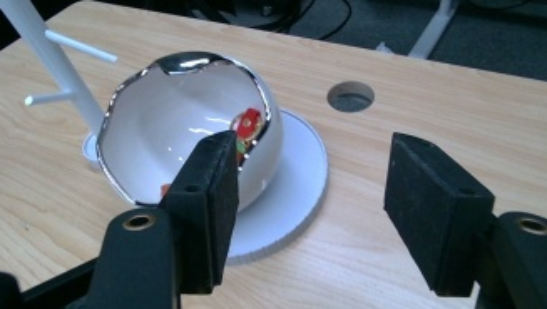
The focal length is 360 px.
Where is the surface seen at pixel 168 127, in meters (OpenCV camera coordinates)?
(-0.093, -0.024, 0.325)

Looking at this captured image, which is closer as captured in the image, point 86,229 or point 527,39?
point 86,229

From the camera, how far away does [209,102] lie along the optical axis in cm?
32.4

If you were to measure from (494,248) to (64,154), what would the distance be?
1.399 feet

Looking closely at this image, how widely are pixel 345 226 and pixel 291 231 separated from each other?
4.4cm

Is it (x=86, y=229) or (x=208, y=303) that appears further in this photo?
(x=86, y=229)

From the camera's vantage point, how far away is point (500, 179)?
29.4 centimetres

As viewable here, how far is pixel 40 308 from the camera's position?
0.209ft

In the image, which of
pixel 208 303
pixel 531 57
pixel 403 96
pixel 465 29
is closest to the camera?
pixel 208 303

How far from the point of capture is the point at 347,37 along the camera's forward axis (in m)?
1.527

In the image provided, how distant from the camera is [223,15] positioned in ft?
5.450

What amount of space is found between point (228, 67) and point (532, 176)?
262mm

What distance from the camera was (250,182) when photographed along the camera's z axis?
0.251 meters

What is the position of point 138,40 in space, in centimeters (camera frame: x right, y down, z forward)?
(-19.5, -16.4, 52.6)

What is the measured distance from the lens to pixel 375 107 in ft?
1.206

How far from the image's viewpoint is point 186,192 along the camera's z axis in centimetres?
7.3

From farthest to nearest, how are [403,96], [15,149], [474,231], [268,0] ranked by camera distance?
[268,0] → [15,149] → [403,96] → [474,231]

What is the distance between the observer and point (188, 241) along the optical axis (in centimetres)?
7.6

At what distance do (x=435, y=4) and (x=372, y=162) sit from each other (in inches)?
61.69

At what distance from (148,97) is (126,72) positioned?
20.6 cm

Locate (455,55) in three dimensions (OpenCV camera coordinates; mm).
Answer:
(700, -379, 1364)

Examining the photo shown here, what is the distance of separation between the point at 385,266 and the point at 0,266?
12.70 inches
